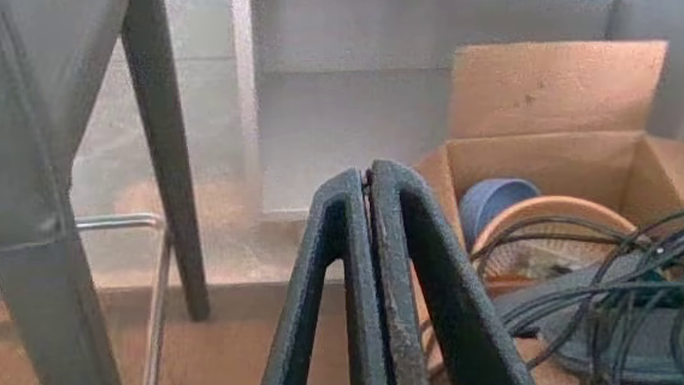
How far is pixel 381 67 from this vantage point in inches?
48.99

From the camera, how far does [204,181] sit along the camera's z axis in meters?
1.218

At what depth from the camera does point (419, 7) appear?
3.940 feet

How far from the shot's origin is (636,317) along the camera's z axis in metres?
0.600

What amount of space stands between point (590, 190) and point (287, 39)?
51.9 cm

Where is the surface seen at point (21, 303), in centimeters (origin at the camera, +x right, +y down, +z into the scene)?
(-16.0, 5.6, 38.0)

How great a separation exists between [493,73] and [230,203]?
18.86 inches

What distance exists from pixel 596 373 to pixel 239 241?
645 millimetres

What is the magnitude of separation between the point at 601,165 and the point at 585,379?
1.457 feet

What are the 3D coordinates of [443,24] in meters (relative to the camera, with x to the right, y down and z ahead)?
(0.159, -0.260, 1.222)

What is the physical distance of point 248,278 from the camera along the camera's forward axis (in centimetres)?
106.2

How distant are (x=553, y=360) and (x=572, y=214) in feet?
1.018

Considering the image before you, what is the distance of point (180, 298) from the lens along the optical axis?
1028 millimetres

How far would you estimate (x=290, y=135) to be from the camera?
1.118m

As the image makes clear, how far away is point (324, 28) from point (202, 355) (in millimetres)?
546

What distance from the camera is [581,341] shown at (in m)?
0.615

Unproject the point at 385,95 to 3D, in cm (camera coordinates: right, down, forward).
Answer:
(6.8, -14.5, 118.4)

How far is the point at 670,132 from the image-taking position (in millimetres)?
1033
